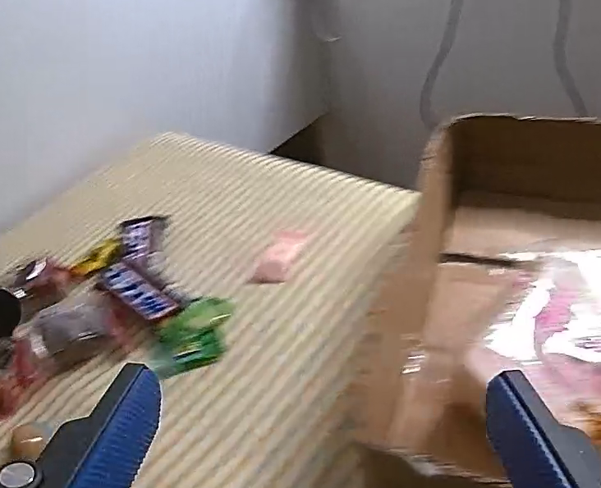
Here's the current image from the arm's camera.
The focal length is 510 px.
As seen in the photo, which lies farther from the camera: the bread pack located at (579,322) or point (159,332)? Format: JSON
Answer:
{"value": "point (159,332)"}
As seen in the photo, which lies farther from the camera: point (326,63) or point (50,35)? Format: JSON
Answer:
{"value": "point (326,63)"}
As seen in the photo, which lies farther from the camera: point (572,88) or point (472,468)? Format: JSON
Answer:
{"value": "point (572,88)"}
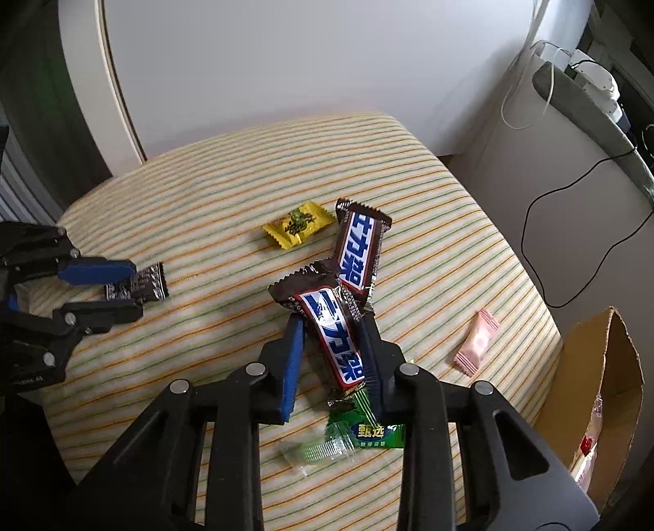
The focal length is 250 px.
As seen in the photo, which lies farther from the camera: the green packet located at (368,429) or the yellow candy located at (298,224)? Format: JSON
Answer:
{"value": "yellow candy"}
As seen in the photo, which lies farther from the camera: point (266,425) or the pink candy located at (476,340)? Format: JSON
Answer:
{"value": "pink candy located at (476,340)"}
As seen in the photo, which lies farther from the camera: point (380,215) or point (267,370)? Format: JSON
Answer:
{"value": "point (380,215)"}
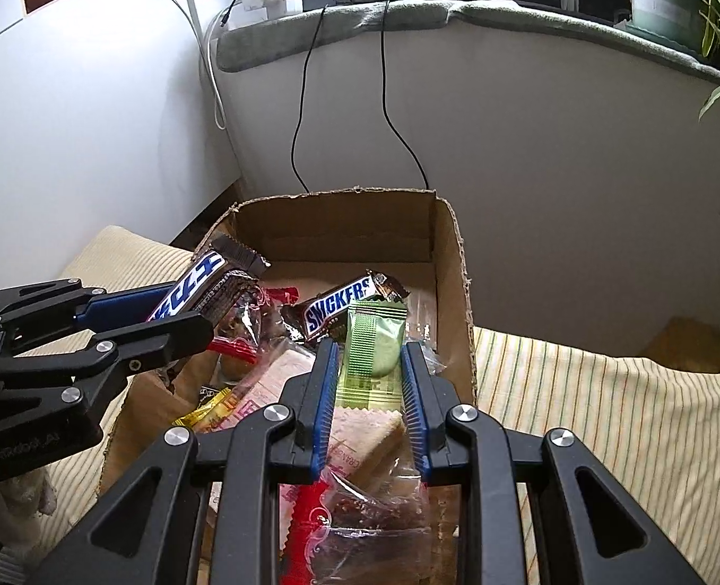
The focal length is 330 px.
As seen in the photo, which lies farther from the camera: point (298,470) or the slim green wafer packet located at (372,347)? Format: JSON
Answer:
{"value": "slim green wafer packet located at (372,347)"}
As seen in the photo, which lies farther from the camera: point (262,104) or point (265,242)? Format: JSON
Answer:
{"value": "point (262,104)"}
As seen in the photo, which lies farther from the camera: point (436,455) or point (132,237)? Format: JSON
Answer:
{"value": "point (132,237)"}
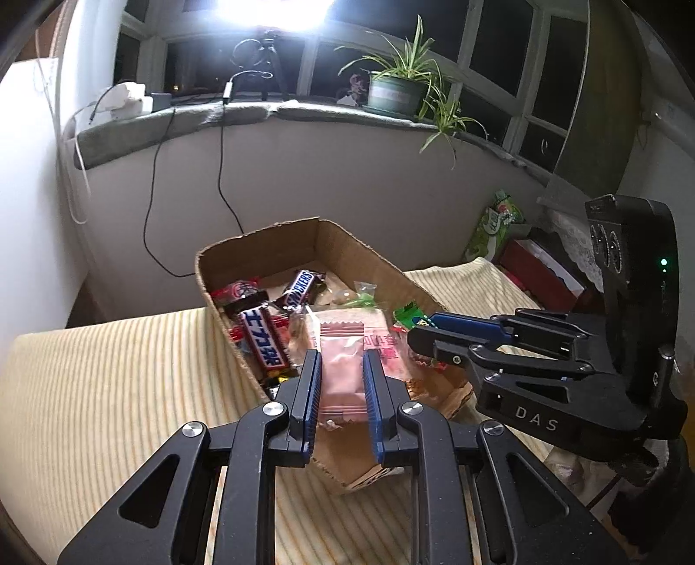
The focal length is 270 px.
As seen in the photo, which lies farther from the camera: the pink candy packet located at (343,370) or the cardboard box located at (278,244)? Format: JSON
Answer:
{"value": "cardboard box"}
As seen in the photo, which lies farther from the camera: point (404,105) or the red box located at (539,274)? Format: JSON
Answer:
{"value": "red box located at (539,274)"}
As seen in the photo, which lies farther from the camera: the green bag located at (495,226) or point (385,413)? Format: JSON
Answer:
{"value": "green bag located at (495,226)"}
